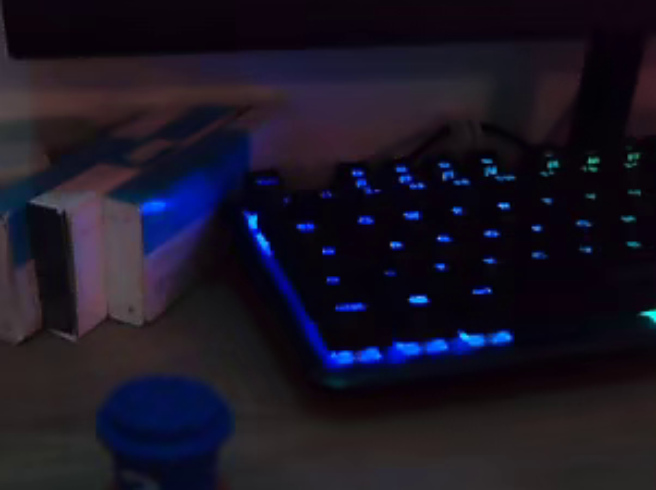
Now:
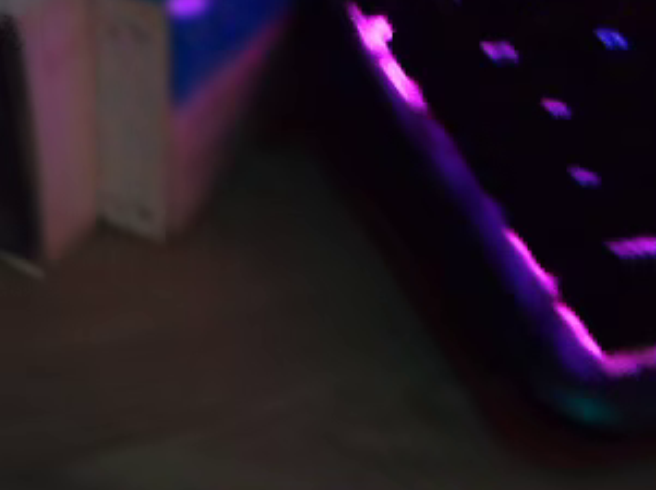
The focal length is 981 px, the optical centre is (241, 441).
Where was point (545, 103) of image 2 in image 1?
[324, 249]
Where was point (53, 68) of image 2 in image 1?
[85, 236]
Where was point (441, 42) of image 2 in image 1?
[280, 223]
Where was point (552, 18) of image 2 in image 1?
[337, 211]
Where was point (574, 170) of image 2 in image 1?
[329, 277]
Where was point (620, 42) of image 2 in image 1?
[369, 221]
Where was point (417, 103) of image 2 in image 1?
[268, 252]
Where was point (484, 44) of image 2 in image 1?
[299, 224]
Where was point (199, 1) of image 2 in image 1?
[158, 204]
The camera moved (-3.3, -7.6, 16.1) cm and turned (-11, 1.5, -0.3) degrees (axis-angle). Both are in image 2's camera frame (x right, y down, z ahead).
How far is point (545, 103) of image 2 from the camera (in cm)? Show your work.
Match in image 1: (324, 249)
Lens distortion: small
With the camera's turn undone = (324, 249) rotated by (11, -1.5, 0.3) degrees = (304, 44)
Parallax in x = 304 - 545 = -241 px
Pixels from centre = 304 - 241 = 63 px
Depth = (focal length * move right - pixels from centre * move ahead) / parallax = (981 * (-3.3) - 63 * 16.1) / (-241) = (-3237.3 - 1014.3) / (-241) = -4251.6 / (-241) = 17.6 cm
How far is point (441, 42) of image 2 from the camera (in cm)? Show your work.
Match in image 1: (280, 223)
Lens distortion: small
With the camera's turn undone = (280, 223) rotated by (11, -1.5, 0.3) degrees = (258, 14)
Parallax in x = 258 - 441 = -183 px
Pixels from centre = 258 - 241 = 17 px
Depth = (focal length * move right - pixels from centre * move ahead) / parallax = (981 * (-3.3) - 17 * 16.1) / (-183) = (-3237.3 - 273.7) / (-183) = -3511 / (-183) = 19.2 cm
